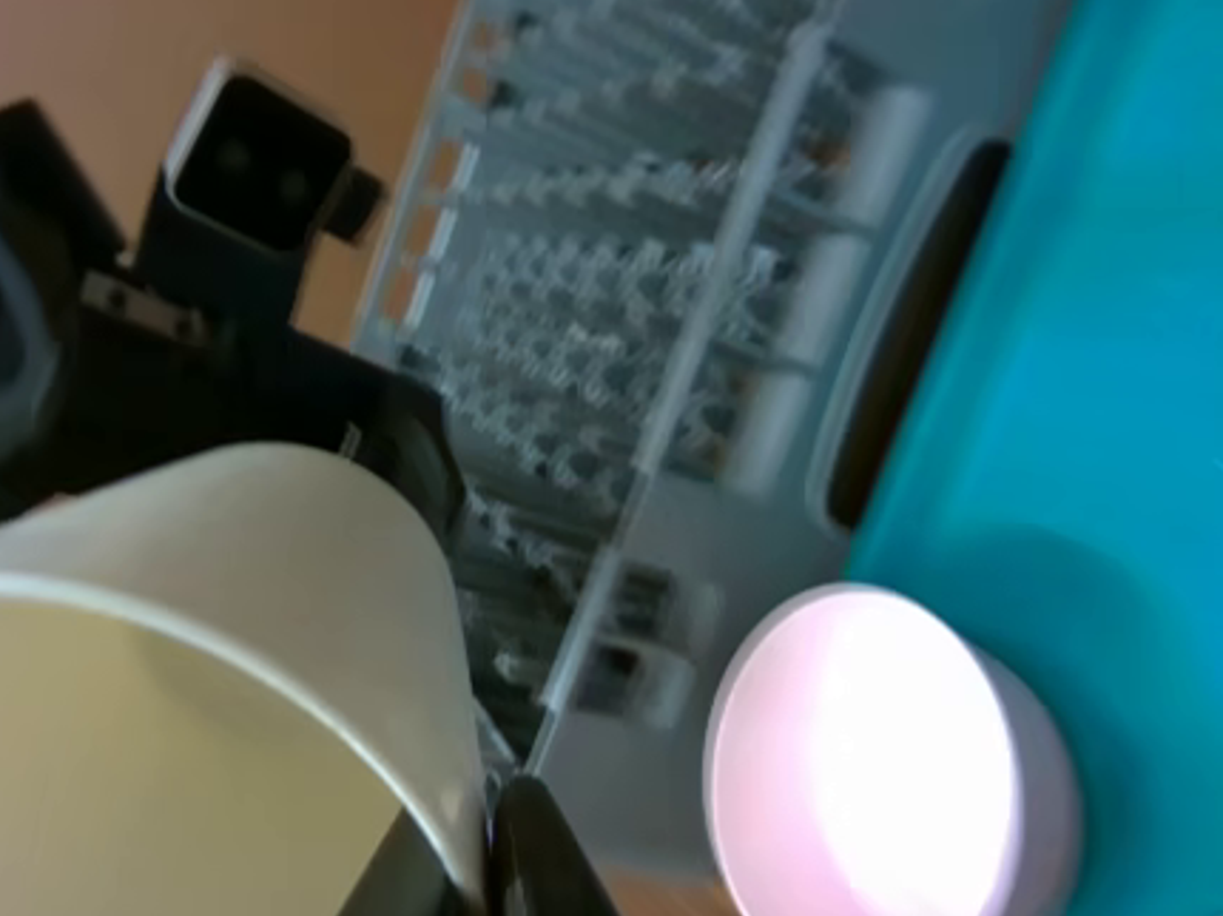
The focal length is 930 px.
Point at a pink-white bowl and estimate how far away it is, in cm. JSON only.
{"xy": [894, 797], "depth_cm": 31.3}
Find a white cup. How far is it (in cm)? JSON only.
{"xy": [35, 775], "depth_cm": 11.9}
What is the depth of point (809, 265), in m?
0.334
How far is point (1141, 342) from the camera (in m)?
0.279
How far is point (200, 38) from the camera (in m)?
0.835
